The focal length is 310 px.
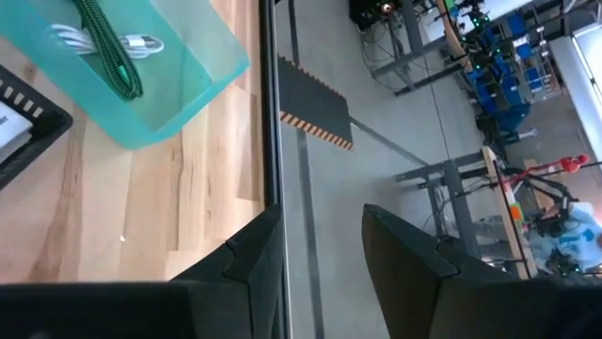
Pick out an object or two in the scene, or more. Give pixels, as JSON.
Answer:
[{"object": "green cable", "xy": [103, 47]}, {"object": "white cable", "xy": [65, 35]}]

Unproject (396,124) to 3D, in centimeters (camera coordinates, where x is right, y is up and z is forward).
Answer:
(114.7, 51.3, 357.8)

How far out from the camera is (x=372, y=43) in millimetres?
3659

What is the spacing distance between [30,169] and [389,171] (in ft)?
9.851

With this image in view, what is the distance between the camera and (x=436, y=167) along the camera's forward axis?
2.846 m

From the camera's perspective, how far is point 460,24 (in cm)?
329.9

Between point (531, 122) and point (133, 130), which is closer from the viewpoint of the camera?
point (133, 130)

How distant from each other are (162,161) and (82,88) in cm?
10.3

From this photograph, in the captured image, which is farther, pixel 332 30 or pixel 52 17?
pixel 332 30

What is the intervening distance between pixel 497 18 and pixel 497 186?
2466 mm

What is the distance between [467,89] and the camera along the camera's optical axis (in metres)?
5.634

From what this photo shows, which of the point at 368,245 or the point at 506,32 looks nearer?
the point at 368,245

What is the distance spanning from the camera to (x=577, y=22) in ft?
13.104

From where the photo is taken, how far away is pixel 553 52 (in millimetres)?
4137

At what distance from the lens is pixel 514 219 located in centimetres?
213.4

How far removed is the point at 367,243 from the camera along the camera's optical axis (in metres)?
0.099

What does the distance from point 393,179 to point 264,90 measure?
2.754 metres

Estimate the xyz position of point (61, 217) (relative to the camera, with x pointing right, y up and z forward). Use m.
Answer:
(-0.202, -0.041, 0.258)
